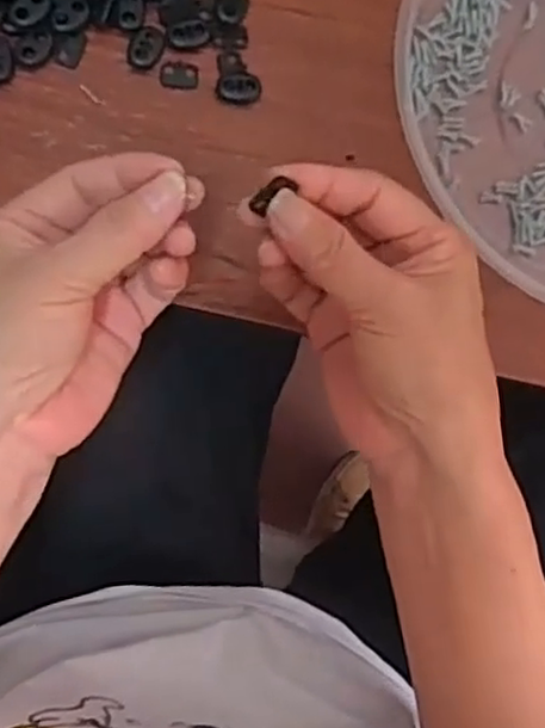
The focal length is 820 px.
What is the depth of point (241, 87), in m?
0.398
